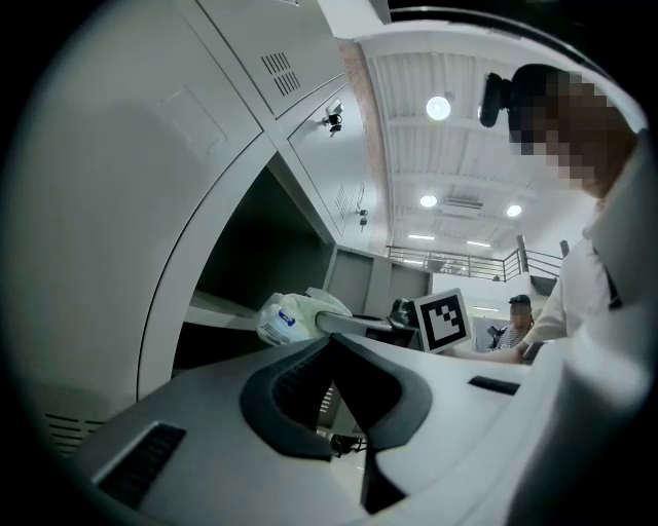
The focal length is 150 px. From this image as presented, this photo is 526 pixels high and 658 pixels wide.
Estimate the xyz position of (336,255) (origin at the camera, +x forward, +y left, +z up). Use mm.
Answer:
(375, -16, 17)

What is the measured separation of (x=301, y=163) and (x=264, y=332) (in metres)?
0.248

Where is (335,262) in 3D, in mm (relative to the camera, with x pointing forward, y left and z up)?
(375, -14, 0)

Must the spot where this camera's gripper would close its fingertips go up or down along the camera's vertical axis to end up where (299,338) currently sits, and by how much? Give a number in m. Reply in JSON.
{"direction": "down", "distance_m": 0.043}

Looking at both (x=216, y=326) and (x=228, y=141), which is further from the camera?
(x=216, y=326)

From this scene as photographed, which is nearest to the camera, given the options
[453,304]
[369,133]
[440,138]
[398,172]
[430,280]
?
[453,304]

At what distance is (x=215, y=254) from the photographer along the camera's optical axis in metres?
0.451

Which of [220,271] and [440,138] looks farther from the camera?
[440,138]

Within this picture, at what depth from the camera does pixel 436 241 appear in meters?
5.196

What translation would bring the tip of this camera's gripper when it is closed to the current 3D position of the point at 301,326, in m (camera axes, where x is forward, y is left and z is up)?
(0.089, 0.046, -0.033)

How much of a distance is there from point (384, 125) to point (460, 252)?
16.187ft

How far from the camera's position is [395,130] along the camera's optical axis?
9.129 ft

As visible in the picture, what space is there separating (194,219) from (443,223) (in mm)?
6311

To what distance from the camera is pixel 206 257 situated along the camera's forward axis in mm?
117

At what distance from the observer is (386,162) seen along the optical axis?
11.562ft

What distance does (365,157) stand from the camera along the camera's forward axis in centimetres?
52.4

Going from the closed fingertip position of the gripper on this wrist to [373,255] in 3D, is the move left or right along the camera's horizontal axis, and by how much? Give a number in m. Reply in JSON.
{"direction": "right", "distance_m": 0.097}

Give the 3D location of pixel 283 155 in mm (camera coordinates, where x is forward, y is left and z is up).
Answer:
(179, 62, 143)

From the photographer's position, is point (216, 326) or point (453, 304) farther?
point (216, 326)

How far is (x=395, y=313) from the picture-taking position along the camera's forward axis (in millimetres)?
205

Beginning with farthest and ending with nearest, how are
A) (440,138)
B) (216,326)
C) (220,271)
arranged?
(440,138) → (220,271) → (216,326)

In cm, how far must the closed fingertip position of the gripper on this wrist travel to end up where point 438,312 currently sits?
12.0

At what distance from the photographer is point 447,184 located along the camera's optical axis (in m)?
3.468

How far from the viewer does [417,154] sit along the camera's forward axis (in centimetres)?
316.4

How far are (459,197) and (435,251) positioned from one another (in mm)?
2079

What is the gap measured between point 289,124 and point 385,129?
3937 mm

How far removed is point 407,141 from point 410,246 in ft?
12.151
